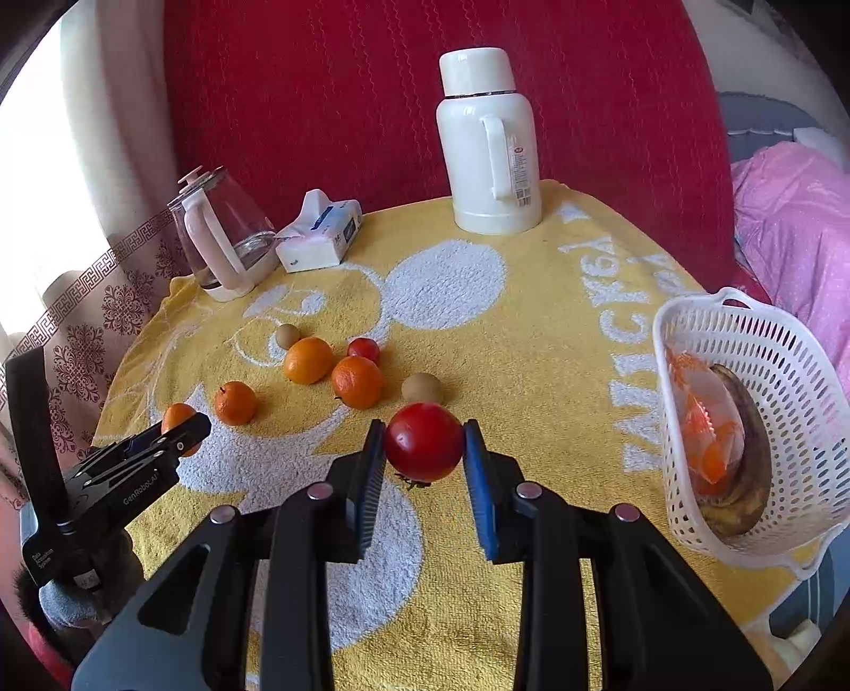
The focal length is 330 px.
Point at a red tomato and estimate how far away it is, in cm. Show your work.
Position in the image: (423, 440)
Edges: (389, 422), (459, 461)
Span in the image = sqrt((459 - 389)^2 + (461 - 422)^2) = 80 px
Actual span: about 2.9 cm
Distance from the camera = focal length * actual span / span in the image = 330 * 2.9 / 80 = 12.0 cm
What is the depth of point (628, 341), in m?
0.23
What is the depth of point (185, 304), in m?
0.46
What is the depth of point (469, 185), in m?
0.36
